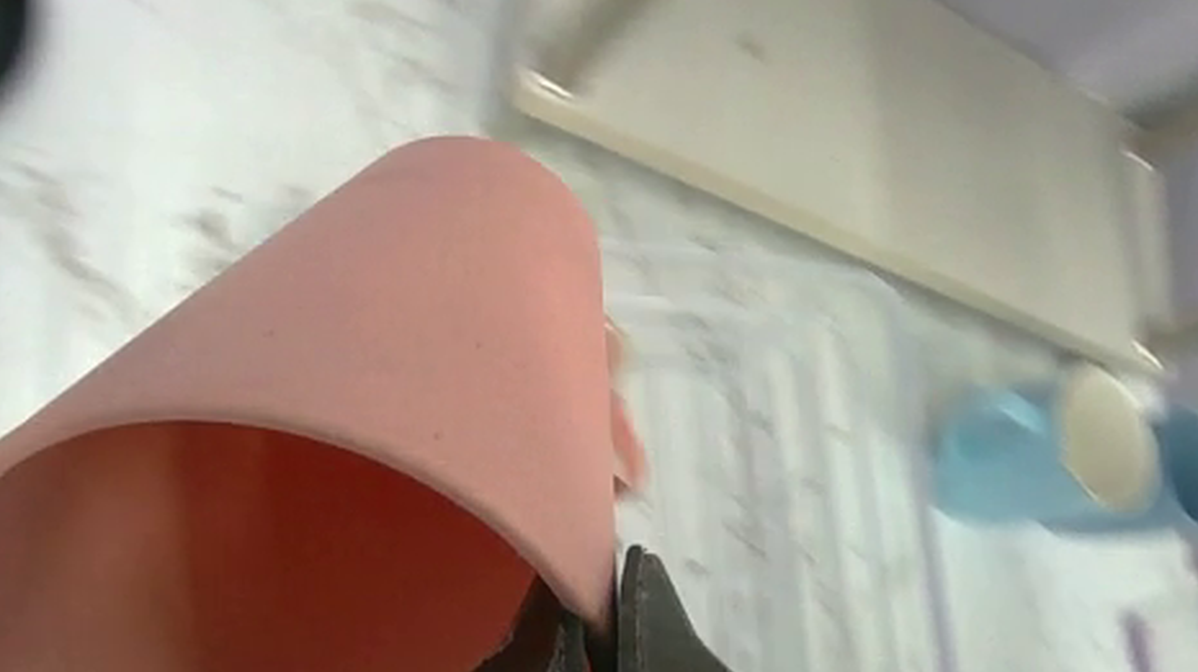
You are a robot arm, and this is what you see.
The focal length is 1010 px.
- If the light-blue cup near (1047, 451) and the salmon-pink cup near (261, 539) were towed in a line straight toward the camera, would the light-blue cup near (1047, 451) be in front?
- no
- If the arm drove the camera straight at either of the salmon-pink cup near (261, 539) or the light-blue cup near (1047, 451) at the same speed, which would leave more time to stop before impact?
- the light-blue cup
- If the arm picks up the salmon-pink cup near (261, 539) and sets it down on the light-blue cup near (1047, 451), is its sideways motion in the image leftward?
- no
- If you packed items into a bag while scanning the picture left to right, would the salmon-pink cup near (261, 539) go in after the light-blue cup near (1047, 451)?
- no
